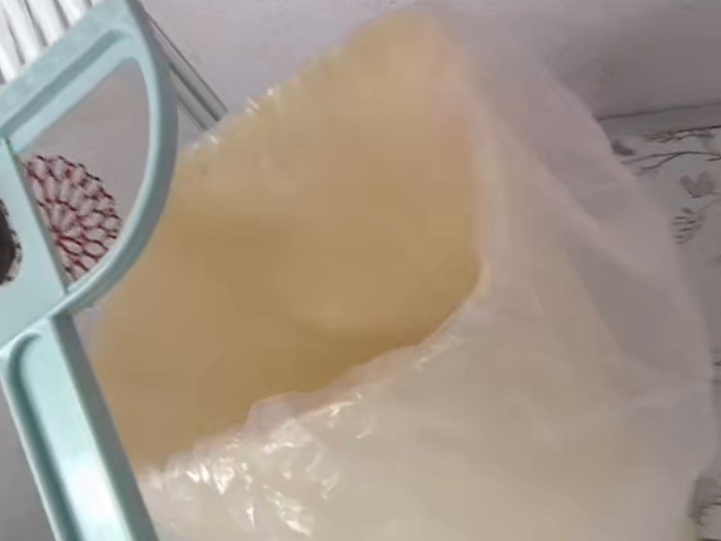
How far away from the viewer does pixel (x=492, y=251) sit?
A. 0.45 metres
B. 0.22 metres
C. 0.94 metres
B
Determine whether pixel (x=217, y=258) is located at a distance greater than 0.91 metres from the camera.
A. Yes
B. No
B
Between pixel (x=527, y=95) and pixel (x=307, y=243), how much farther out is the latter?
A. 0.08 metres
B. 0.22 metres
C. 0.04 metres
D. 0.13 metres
D
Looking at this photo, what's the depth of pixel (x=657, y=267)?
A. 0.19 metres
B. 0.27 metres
B
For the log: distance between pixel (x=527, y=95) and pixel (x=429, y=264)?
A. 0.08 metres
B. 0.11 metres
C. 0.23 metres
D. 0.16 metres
D
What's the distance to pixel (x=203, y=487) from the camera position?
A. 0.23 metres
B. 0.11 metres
A
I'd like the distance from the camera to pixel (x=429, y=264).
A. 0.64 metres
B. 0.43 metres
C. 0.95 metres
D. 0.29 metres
B
